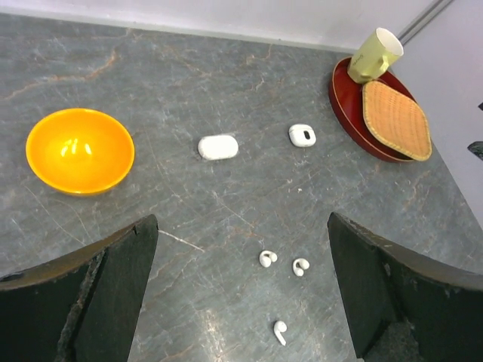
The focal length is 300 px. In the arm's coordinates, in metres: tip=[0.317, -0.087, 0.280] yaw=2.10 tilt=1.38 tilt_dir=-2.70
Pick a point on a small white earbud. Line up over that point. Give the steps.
Small white earbud: at (300, 264)
Going straight down, the gripper lands at: (162, 289)
Offset right in the picture ≈ 0.204 m
Offset up in the picture ≈ 0.048 m
Picture right, in the arm's axes = (cos(yaw), sin(yaw)) = (cos(2.10), sin(2.10)) = (-0.505, 0.863)
Picture up, in the arm's axes = (-sin(yaw), cos(yaw)) = (-0.863, -0.505)
Move = offset right × picture right + offset up × picture up = 0.204 × (-0.505, 0.863) + 0.048 × (-0.863, -0.505) = (-0.144, 0.152) m
Goal = tip + move = (0.317, -0.087) + (-0.144, 0.152) = (0.173, 0.065) m
Distance to move = √((-0.144)² + 0.152²) = 0.209 m
Already lined up (within 0.02 m)? 0.209 ≥ 0.02, so no
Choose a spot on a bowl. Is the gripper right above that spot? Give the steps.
Bowl: at (79, 150)
Going straight down, the gripper lands at: (162, 289)
Offset right in the picture ≈ -0.129 m
Offset up in the picture ≈ 0.159 m
Picture right, in the arm's axes = (cos(yaw), sin(yaw)) = (cos(2.10), sin(2.10)) = (-0.505, 0.863)
Picture up, in the arm's axes = (-sin(yaw), cos(yaw)) = (-0.863, -0.505)
Move = offset right × picture right + offset up × picture up = -0.129 × (-0.505, 0.863) + 0.159 × (-0.863, -0.505) = (-0.072, -0.192) m
Goal = tip + move = (0.317, -0.087) + (-0.072, -0.192) = (0.245, -0.279) m
Distance to move = √((-0.072)² + (-0.192)²) = 0.205 m
Lined up (within 0.02 m)? 0.205 ≥ 0.02, so no
